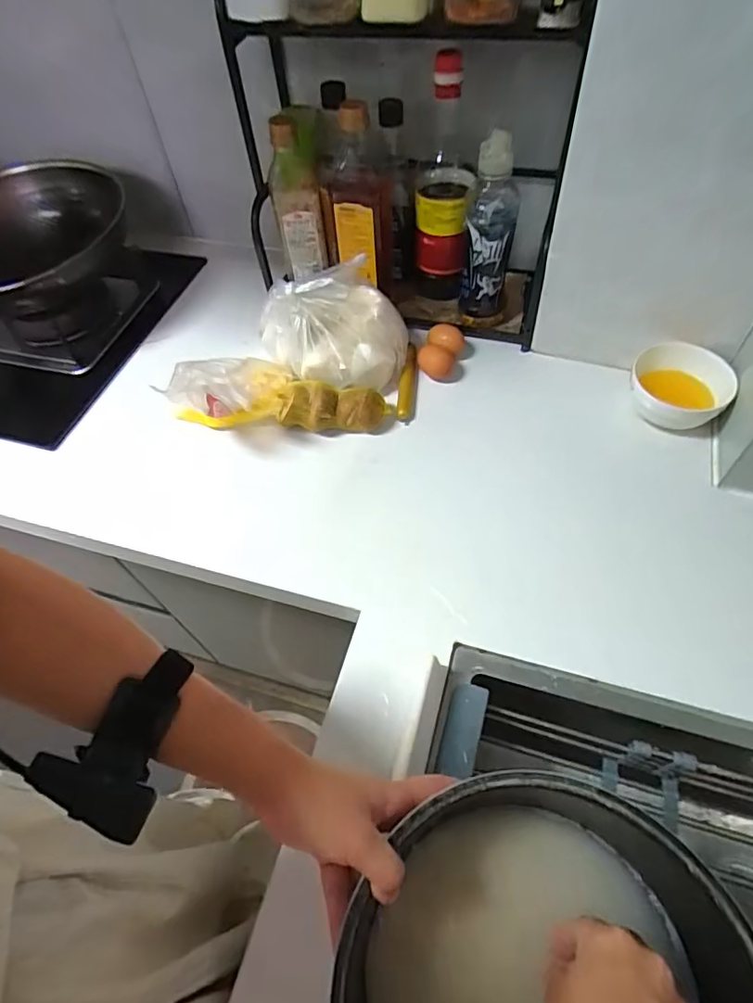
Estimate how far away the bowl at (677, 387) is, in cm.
65.8
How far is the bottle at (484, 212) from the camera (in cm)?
69.6
